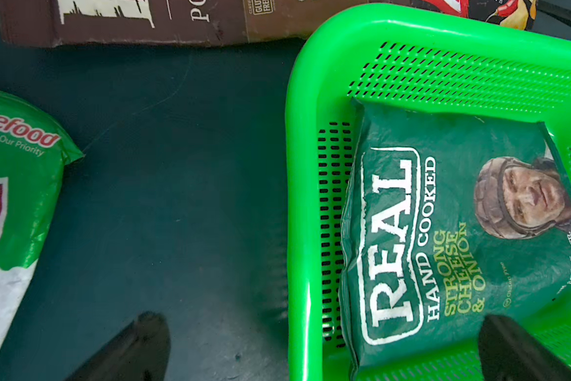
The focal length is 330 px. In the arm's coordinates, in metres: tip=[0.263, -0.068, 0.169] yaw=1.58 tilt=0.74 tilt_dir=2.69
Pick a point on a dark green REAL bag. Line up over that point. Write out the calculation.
Dark green REAL bag: at (465, 238)
Going straight down, the gripper lands at: (242, 260)
Gap right in the image ~ 0.182 m
Gap up in the image ~ 0.010 m
Image right, in the arm's axes = (cos(yaw), sin(yaw)) = (cos(1.58), sin(1.58)) = (-0.009, 1.000)
Image up, in the arm's axes = (-sin(yaw), cos(yaw)) = (-1.000, -0.009)
Move = gap right * image right + gap up * image up = 0.182 * (-0.009, 1.000) + 0.010 * (-1.000, -0.009) = (-0.012, 0.182) m
New position = tip + move = (0.263, -0.068) + (-0.012, 0.182) = (0.251, 0.114) m
Distance to move = sqrt((-0.012)**2 + 0.182**2) = 0.182 m
Lined up before moving (within 0.02 m)? 0.182 >= 0.02, so no
